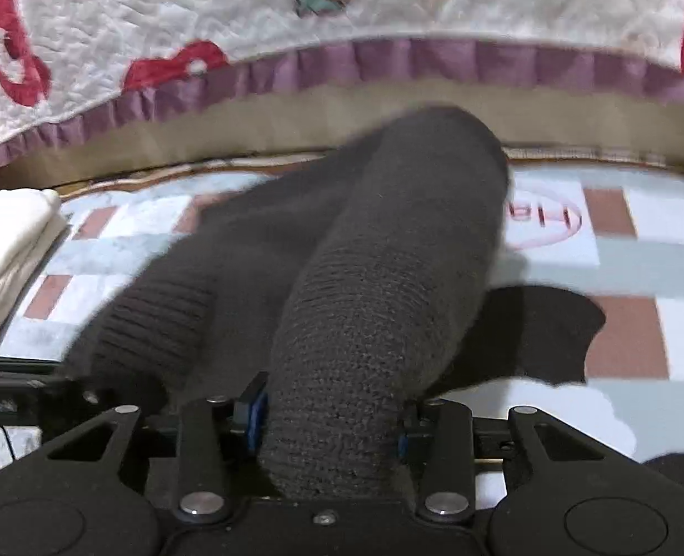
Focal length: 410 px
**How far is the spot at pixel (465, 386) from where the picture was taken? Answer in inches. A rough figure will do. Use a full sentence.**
From the lens, the spot at pixel (465, 386) is about 10 inches away.

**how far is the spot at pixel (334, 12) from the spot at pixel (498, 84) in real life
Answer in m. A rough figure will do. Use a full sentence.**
The estimated distance from the spot at pixel (334, 12) to the spot at pixel (498, 84) is 0.17 metres.

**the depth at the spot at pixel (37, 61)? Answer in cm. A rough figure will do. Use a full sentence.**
The distance from the camera to the spot at pixel (37, 61) is 42 centimetres.

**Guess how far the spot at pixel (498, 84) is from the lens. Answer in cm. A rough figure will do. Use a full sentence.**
The distance from the camera to the spot at pixel (498, 84) is 36 centimetres.

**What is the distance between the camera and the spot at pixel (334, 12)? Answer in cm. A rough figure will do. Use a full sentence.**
The spot at pixel (334, 12) is at a depth of 34 centimetres.

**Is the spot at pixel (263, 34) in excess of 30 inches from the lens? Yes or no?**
no

